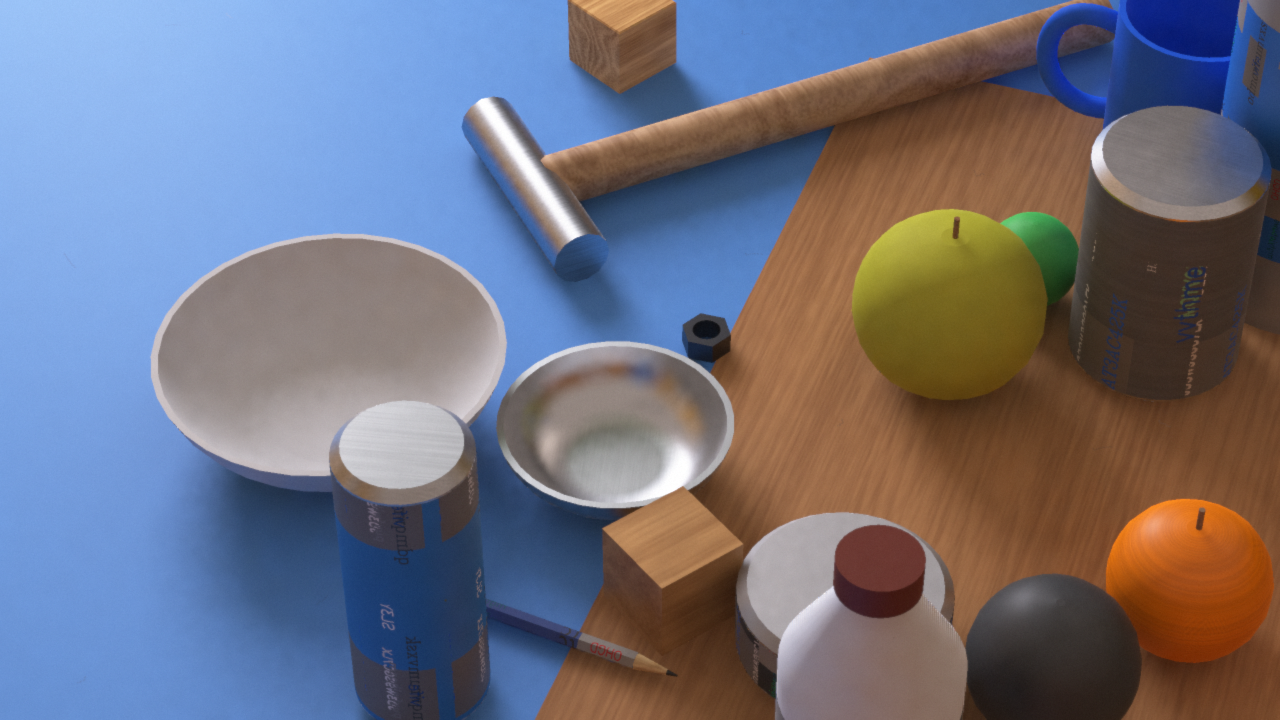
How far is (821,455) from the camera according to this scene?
1.214 meters

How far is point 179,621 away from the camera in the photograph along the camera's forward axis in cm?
114.9

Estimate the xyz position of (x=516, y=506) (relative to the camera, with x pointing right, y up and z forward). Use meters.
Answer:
(-0.051, -0.061, 1.194)

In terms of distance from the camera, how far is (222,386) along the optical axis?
1.232m

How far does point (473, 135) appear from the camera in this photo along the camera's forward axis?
1.346 m

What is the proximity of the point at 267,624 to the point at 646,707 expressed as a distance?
15.8cm

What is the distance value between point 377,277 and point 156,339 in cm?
10.6

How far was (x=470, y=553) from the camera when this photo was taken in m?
1.052

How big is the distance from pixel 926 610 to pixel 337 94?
54.7cm

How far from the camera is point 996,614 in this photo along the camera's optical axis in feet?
3.514

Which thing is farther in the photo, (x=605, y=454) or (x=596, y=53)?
(x=596, y=53)

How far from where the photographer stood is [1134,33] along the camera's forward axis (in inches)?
50.52

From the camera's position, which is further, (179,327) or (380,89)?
(380,89)

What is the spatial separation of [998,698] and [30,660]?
15.00 inches

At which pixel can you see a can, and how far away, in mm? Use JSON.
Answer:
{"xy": [1167, 252], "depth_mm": 1174}

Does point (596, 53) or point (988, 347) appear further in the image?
point (596, 53)

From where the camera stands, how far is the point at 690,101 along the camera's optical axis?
1392mm

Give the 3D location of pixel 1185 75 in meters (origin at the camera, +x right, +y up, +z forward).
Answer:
(0.243, 0.127, 1.275)
